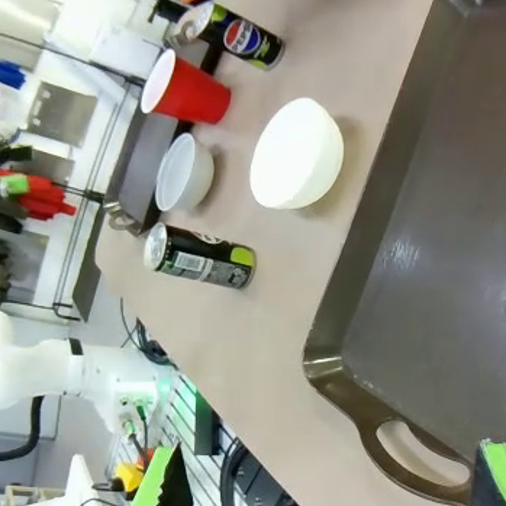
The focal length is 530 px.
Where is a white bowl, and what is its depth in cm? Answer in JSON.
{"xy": [297, 155], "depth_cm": 47.7}
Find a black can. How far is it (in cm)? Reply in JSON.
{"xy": [176, 251], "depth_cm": 52.3}
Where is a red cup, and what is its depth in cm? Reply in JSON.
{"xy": [179, 90], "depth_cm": 66.6}
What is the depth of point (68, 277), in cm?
433.5
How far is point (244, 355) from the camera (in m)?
0.573
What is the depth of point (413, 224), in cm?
41.7
